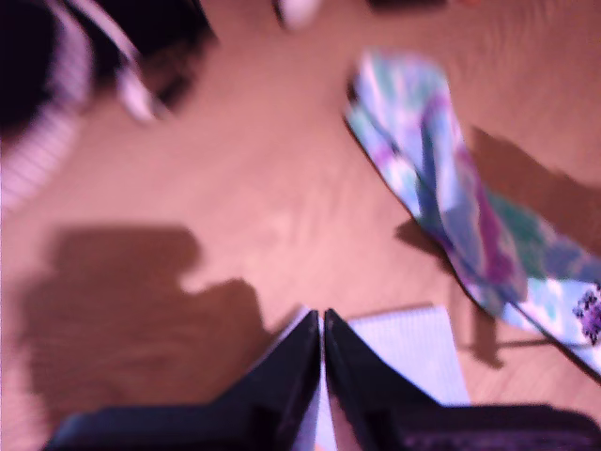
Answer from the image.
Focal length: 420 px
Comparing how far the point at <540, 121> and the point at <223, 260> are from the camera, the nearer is the point at <223, 260>.
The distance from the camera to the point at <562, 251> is 34 cm.
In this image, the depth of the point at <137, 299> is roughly 28 cm.
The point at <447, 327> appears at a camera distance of 32 cm.
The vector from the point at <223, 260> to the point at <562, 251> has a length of 26 cm.
